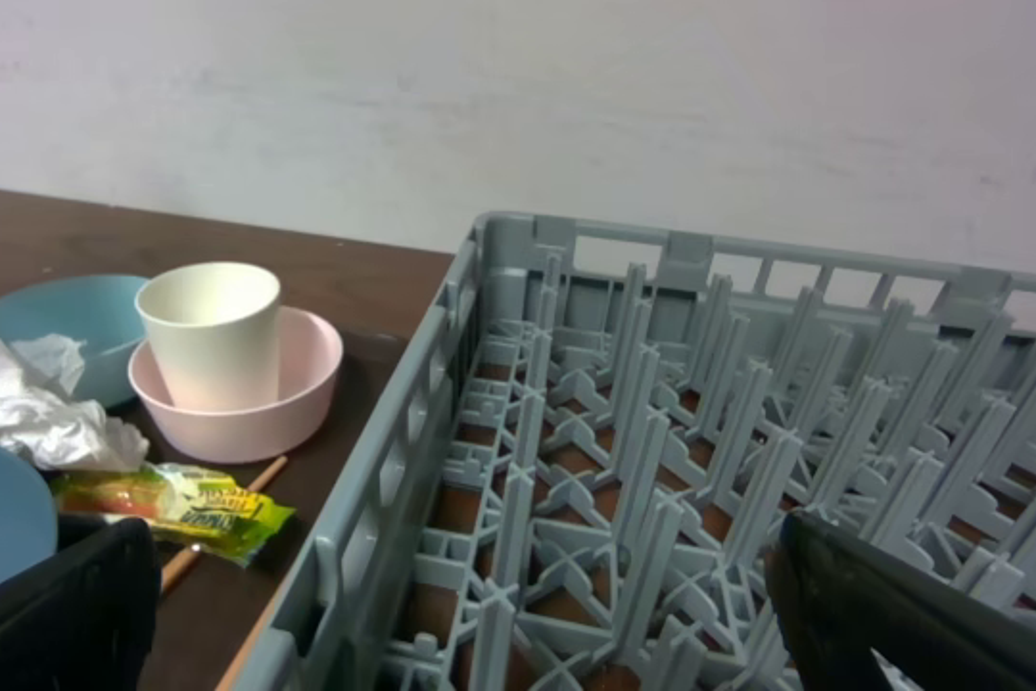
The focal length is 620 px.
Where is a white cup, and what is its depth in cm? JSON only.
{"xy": [210, 304], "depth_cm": 35.9}
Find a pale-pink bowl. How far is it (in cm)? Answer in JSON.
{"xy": [242, 434], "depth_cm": 32.6}
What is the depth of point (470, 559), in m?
0.280
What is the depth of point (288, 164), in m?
0.630
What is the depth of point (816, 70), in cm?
48.4
